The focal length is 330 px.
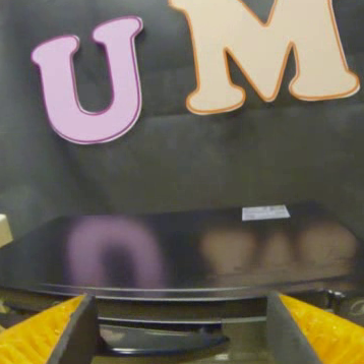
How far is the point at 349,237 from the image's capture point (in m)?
0.228

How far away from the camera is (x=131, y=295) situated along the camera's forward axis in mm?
180

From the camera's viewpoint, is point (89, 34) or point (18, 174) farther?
point (18, 174)

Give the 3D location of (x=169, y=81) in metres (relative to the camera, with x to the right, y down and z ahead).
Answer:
(-0.025, -0.226, 0.630)

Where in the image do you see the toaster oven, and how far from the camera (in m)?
[177,254], 0.242 m

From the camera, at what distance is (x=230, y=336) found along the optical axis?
6.57 inches

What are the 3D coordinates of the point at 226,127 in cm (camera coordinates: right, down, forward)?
(8.4, -11.8, 62.3)

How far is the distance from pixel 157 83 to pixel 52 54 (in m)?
0.288

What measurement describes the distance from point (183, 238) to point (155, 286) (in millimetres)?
92

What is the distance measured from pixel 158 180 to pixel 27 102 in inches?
15.59

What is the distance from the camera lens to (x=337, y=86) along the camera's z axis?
21.97 inches

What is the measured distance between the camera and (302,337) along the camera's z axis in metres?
0.097

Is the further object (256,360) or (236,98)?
(236,98)

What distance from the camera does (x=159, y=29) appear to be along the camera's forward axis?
61.2cm

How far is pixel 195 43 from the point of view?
59.7 centimetres

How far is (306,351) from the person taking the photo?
89mm

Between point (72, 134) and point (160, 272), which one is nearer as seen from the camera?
point (160, 272)

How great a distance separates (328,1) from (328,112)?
0.266 metres
